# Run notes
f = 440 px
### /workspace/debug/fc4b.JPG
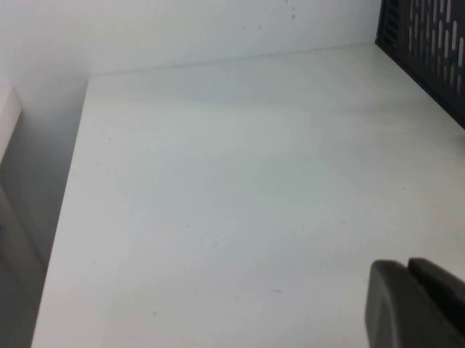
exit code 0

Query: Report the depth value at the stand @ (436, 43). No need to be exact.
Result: Approx. 59 cm
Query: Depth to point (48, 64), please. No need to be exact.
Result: Approx. 72 cm
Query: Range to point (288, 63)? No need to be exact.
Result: Approx. 70 cm
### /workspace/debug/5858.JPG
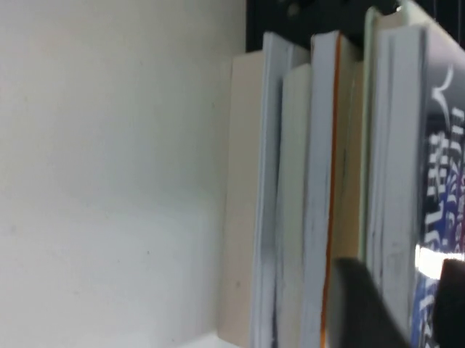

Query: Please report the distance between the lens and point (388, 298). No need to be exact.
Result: Approx. 21 cm
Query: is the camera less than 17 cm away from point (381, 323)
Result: Yes
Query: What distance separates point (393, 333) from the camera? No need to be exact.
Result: Approx. 8 cm
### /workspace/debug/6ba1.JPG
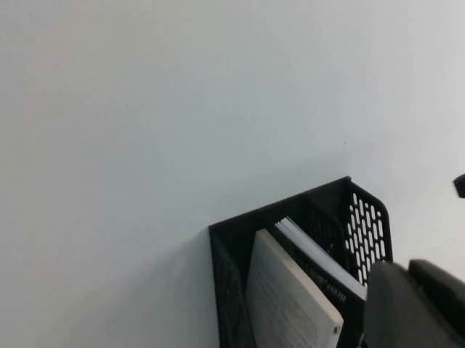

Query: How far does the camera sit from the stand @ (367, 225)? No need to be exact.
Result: Approx. 75 cm
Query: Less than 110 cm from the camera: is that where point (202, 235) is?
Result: Yes
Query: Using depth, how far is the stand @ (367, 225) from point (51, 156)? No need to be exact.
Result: Approx. 51 cm
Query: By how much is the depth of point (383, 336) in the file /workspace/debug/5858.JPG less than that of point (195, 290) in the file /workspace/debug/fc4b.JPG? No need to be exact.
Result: 28 cm
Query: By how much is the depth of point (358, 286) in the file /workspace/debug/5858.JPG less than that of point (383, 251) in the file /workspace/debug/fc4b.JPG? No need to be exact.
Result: 28 cm
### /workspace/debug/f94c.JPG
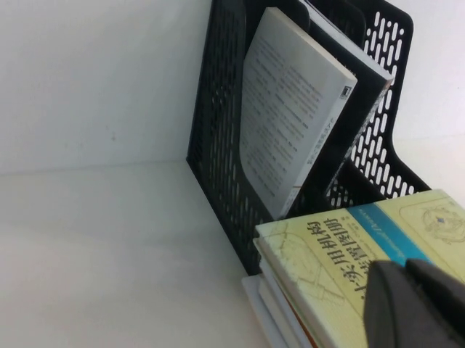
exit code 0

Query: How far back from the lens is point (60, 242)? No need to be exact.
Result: Approx. 55 cm
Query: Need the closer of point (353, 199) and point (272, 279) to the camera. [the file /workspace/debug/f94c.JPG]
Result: Point (272, 279)
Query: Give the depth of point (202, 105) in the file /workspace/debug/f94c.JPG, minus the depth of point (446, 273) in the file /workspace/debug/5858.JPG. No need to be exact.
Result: 51 cm
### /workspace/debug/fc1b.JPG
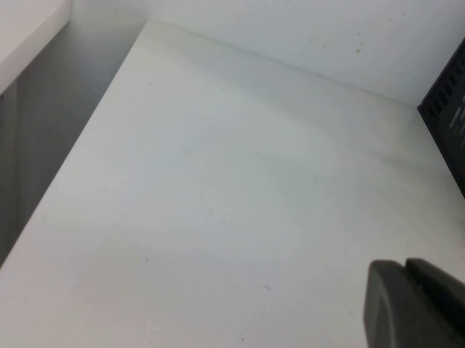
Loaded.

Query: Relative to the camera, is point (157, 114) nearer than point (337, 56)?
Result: Yes
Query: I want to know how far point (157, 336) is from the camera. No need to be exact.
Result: Approx. 28 cm
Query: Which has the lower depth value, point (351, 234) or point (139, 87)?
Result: Point (351, 234)
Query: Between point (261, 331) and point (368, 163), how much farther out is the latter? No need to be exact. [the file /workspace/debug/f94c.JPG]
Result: Approx. 14 cm
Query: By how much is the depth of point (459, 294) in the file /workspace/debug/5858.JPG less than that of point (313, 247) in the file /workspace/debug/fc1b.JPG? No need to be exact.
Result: 29 cm
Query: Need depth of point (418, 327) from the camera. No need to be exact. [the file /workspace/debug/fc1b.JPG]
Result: Approx. 8 cm
